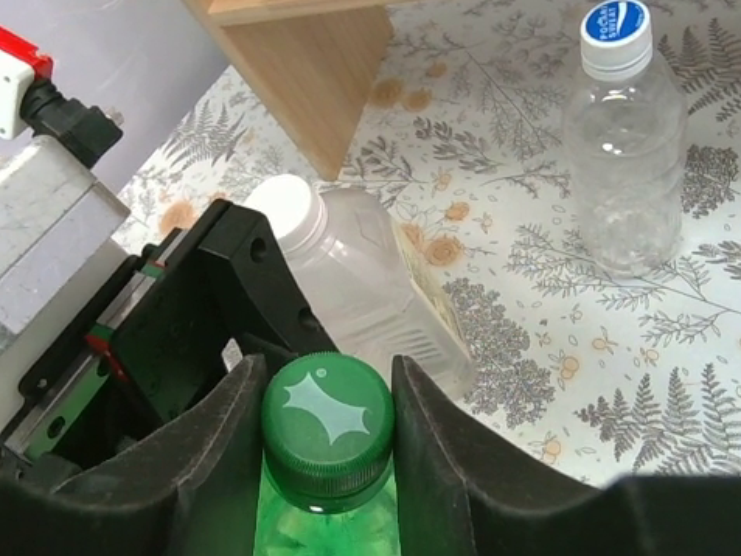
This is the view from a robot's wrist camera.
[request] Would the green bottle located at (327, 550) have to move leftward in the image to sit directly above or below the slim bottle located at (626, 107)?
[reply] no
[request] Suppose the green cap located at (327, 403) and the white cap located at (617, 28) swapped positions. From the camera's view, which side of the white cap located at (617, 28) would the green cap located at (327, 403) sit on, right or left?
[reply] right
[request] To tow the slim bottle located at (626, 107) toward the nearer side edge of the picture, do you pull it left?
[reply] no
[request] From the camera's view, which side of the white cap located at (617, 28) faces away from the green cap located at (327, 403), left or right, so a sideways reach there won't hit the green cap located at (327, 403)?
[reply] right
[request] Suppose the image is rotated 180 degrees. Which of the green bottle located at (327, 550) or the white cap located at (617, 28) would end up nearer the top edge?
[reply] the green bottle
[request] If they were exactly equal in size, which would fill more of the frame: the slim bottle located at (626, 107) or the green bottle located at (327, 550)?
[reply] the green bottle
